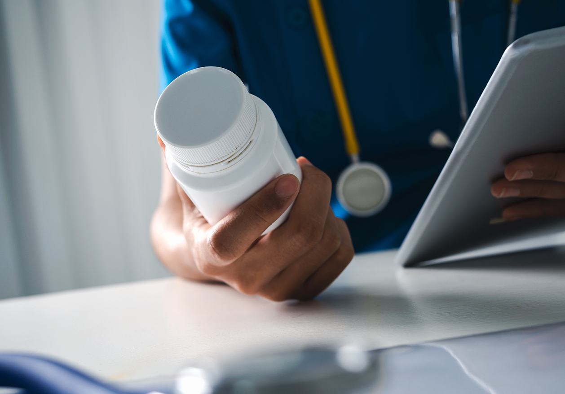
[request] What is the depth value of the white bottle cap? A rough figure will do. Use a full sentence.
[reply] Along the camera's viewing axis, the white bottle cap is 24 cm out.
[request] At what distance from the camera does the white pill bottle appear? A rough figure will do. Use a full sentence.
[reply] The camera sees the white pill bottle at a depth of 24 cm.
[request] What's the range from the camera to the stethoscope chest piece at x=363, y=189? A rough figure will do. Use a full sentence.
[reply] The camera sees the stethoscope chest piece at x=363, y=189 at a depth of 51 cm.
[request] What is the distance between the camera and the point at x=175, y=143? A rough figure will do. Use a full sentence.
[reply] The depth at the point at x=175, y=143 is 24 cm.
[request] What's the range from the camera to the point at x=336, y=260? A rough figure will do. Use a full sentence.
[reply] The picture puts the point at x=336, y=260 at a depth of 33 cm.
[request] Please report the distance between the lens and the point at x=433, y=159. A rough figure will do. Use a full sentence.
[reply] The distance between the lens and the point at x=433, y=159 is 58 cm.
